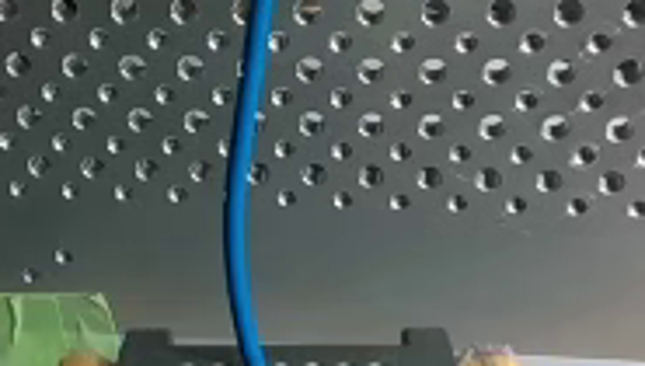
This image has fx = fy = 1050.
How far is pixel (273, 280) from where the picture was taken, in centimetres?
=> Looks like 39.1 cm.
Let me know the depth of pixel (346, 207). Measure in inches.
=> 14.6 in or so.
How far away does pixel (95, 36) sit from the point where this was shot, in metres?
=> Close to 0.349 m.
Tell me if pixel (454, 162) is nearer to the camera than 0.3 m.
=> No.
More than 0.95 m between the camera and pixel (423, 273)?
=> No.
